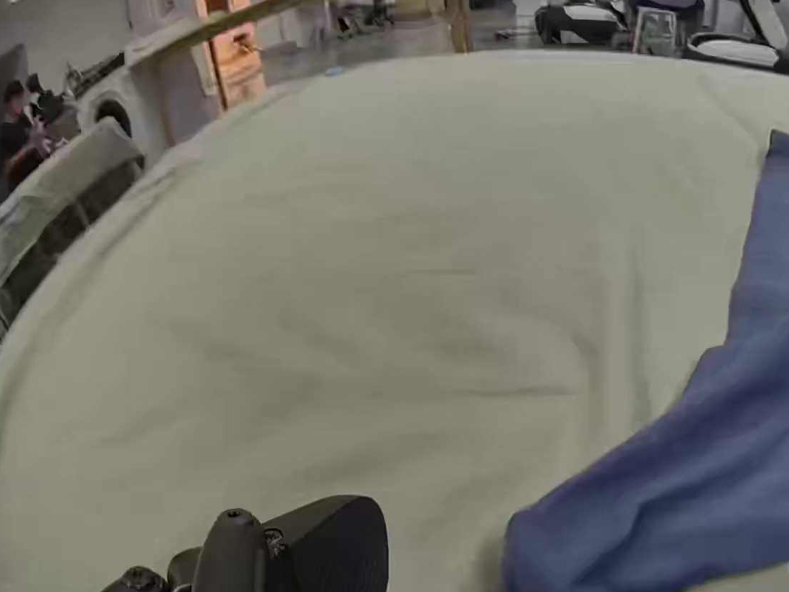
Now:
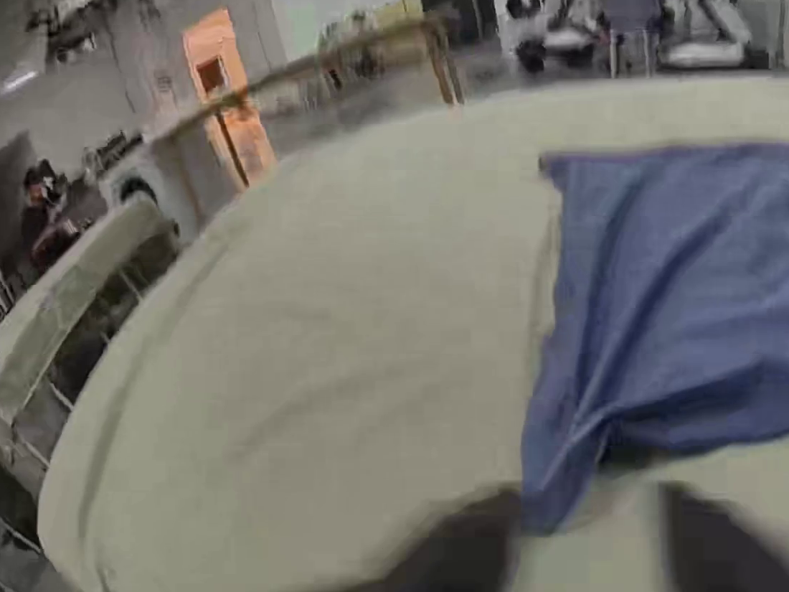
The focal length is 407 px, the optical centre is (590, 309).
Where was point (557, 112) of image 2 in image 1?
[599, 80]
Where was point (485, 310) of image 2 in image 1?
[522, 416]
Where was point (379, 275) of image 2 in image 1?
[329, 292]
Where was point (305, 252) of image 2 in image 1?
[237, 224]
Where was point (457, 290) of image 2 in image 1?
[465, 355]
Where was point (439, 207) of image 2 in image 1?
[438, 181]
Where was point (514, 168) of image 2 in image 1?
[551, 140]
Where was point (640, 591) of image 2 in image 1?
out of view
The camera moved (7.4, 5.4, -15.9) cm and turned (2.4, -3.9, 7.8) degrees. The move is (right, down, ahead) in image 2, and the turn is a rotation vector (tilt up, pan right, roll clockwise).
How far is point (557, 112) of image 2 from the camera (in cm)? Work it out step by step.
Same point in image 1: (599, 80)
Lens distortion: too large to triangulate
Depth ~ 77.2 cm
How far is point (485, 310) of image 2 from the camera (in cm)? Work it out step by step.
Same point in image 1: (522, 416)
Lens distortion: small
With the camera's turn undone = (522, 416) rotated by (-2.4, 3.9, -7.8) degrees = (566, 440)
Parallax in y = 440 - 310 = 130 px
Pixels from centre = 440 - 309 = 131 px
Depth = (focal length * move down - pixels from centre * move ahead) / parallax = (407 * 5.4 - 131 * (-15.9)) / 130 = (2197.8 - (-2082.9)) / 130 = 4280.7 / 130 = 32.9 cm
